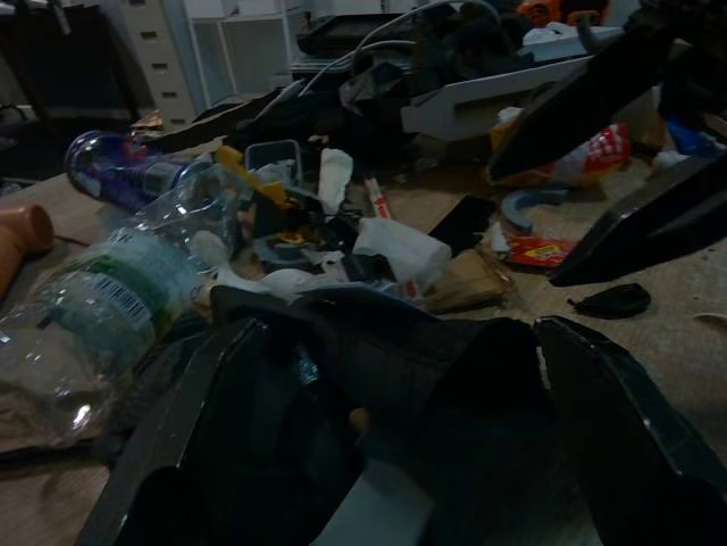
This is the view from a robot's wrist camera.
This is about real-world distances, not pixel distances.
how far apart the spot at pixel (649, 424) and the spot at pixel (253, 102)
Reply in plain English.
roughly 44 centimeters

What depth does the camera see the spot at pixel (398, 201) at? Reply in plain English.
The spot at pixel (398, 201) sits about 37 centimeters away.

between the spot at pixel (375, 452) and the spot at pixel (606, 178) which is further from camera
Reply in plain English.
It's the spot at pixel (606, 178).

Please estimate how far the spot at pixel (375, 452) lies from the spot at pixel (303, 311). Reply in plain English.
I'd say 5 centimeters.

